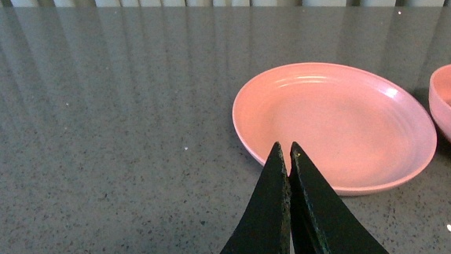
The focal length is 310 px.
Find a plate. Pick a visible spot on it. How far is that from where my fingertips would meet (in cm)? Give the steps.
Where the fingertips would meet: pixel (279, 146), depth ≈ 10.2 cm
Plate: pixel (367, 134), depth ≈ 31.9 cm
Forward = object depth − fingertip depth = 31.9 − 10.2 = 21.7 cm
Right of the fingertips ≈ 10.9 cm
Down from the fingertips ≈ 3.4 cm
Straight-line distance = √(forward² + right² + down²) = √(21.7² + 10.9² + 3.4²) = 24.5 cm
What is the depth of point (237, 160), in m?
0.292
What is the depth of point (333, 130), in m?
0.324
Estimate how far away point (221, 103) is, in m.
0.374
